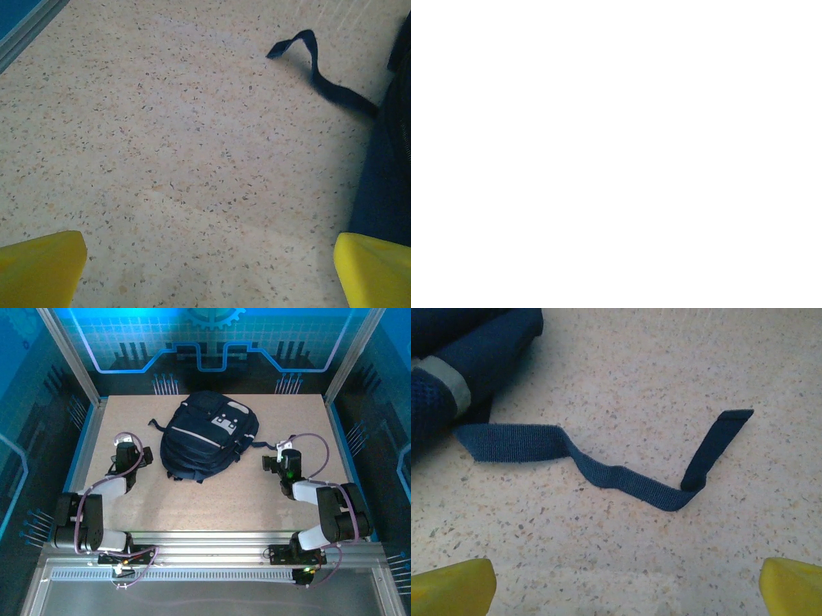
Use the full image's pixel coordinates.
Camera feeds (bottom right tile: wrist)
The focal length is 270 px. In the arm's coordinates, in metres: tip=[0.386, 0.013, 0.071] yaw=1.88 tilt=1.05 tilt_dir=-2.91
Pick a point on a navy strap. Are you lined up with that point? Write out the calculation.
Navy strap: at (628, 481)
Where the gripper would land if lowered straight down: (611, 600)
Offset right in the picture ~ 0.008 m
Offset up in the picture ~ 0.068 m
Picture right, in the arm's axes = (cos(yaw), sin(yaw)) = (cos(1.88), sin(1.88)) = (-0.304, 0.953)
Picture up, in the arm's axes = (-sin(yaw), cos(yaw)) = (-0.953, -0.304)
Move = offset right * picture right + offset up * picture up = 0.008 * (-0.304, 0.953) + 0.068 * (-0.953, -0.304) = (-0.067, -0.013) m
Target = tip + move = (0.386, 0.013) + (-0.067, -0.013) = (0.319, 0.000) m
Distance to move = sqrt((-0.067)**2 + (-0.013)**2) = 0.068 m
Lined up (within 0.02 m)? 0.068 >= 0.02, so no
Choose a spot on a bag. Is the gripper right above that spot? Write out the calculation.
Bag: at (466, 348)
Where the gripper would land if lowered straight down: (611, 600)
Offset right in the picture ~ -0.096 m
Offset up in the picture ~ 0.128 m
Picture right, in the arm's axes = (cos(yaw), sin(yaw)) = (cos(1.88), sin(1.88)) = (-0.304, 0.953)
Picture up, in the arm's axes = (-sin(yaw), cos(yaw)) = (-0.953, -0.304)
Move = offset right * picture right + offset up * picture up = -0.096 * (-0.304, 0.953) + 0.128 * (-0.953, -0.304) = (-0.093, -0.130) m
Target = tip + move = (0.386, 0.013) + (-0.093, -0.130) = (0.293, -0.117) m
Distance to move = sqrt((-0.093)**2 + (-0.130)**2) = 0.160 m
Lined up (within 0.02 m)? 0.160 >= 0.02, so no
